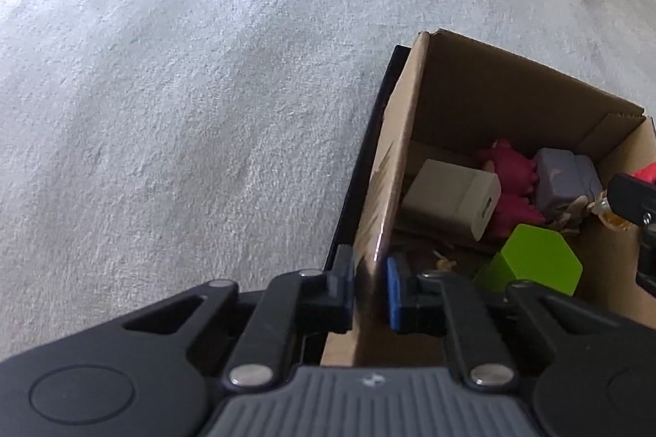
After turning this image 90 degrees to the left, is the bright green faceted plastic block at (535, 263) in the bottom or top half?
top

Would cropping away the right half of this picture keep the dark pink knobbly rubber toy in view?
no

